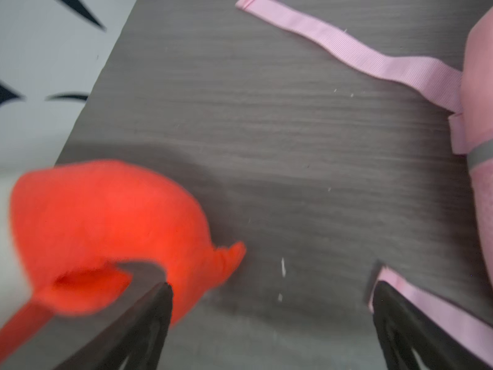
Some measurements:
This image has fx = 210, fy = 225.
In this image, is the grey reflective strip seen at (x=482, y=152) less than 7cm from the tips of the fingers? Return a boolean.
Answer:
false
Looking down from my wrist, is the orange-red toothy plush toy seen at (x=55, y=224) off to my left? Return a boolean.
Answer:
true
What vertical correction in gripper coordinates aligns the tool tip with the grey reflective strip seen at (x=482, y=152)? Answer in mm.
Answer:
up 50
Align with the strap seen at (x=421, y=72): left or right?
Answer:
right
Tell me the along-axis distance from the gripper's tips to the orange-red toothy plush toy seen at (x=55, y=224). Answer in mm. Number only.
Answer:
25
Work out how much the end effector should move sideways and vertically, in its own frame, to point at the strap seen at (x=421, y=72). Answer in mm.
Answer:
right 125 and up 84
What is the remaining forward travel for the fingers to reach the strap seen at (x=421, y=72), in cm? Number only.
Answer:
12.2
